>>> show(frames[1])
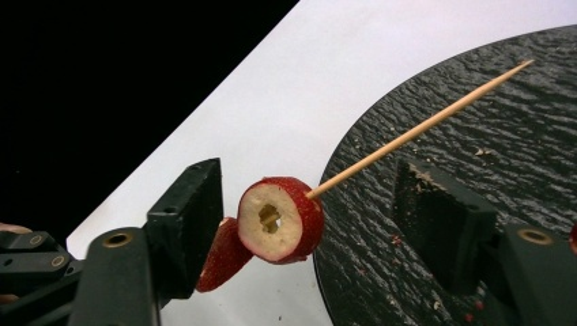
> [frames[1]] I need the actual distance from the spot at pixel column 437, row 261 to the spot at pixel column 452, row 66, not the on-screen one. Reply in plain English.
Just about 15.3 centimeters.
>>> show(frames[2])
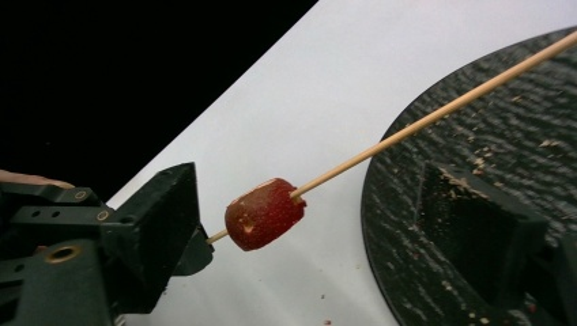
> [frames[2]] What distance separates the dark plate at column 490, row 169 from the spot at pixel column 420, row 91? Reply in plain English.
Close to 9.8 centimeters.
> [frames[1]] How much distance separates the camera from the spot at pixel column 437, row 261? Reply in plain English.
It's about 7.8 centimeters away.
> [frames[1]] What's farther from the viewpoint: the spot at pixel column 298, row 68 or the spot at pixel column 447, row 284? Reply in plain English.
The spot at pixel column 298, row 68 is more distant.
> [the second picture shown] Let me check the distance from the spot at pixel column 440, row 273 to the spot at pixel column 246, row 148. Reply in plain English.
Around 22.3 centimeters.
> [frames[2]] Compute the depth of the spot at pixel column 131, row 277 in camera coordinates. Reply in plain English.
The camera is 6.2 centimeters from the spot at pixel column 131, row 277.
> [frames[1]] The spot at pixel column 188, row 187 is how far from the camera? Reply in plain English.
Looks like 7.9 centimeters.
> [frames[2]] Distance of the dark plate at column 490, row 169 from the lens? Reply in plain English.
15.6 centimeters, roughly.
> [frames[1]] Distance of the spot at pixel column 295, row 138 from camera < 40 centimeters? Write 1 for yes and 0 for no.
1
